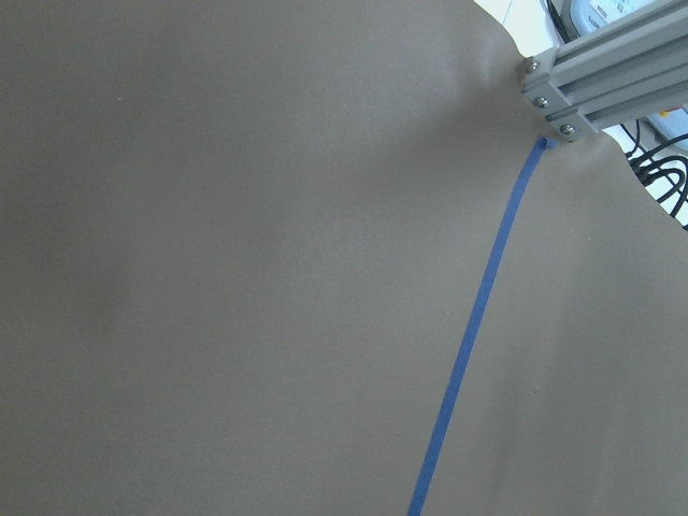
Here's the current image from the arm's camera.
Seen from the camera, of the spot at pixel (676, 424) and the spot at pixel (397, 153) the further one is the spot at pixel (676, 424).
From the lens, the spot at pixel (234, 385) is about 24 cm away.
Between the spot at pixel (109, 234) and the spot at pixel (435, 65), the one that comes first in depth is the spot at pixel (109, 234).
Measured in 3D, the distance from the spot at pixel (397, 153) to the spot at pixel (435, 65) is 7 cm.
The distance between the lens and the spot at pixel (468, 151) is 33 cm.
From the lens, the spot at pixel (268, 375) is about 25 cm away.
